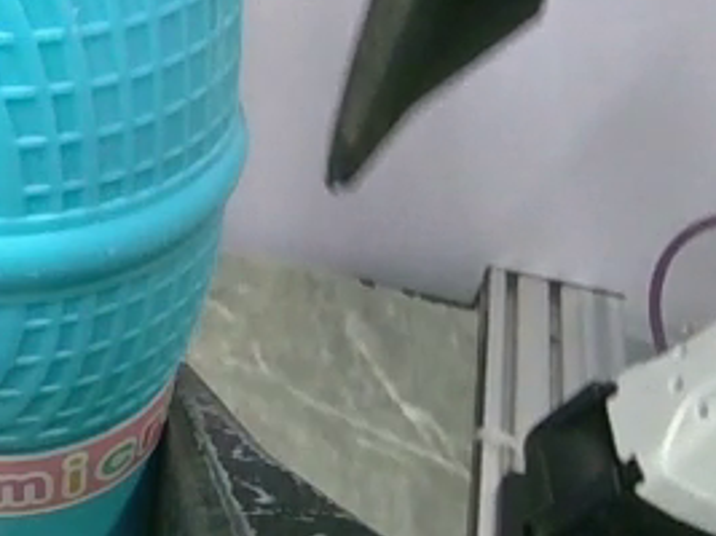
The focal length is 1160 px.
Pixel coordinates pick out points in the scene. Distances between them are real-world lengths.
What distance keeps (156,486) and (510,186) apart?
2.350ft

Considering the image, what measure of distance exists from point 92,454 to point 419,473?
61.7 cm

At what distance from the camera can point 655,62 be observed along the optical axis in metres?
0.755

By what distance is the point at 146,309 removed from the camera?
100 millimetres

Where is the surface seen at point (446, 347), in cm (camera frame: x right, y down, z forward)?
(5.3, 5.2, 80.1)

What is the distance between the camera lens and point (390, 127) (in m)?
0.226

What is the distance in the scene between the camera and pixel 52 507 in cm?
11.0

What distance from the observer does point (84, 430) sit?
0.345 feet

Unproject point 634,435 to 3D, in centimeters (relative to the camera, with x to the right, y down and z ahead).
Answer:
(11.2, 7.1, 53.7)

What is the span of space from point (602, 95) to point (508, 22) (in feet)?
1.727

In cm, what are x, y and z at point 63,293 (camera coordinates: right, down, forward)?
(-2.4, 0.2, 9.2)

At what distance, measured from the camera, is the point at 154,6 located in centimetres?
8.5

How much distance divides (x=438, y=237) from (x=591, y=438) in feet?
1.030

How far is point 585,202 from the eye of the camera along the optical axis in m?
0.825

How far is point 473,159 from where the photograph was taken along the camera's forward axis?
81.1 centimetres

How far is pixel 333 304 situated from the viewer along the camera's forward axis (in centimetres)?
80.8

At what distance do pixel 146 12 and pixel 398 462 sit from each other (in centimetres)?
64.5

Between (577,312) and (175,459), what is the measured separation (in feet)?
2.505
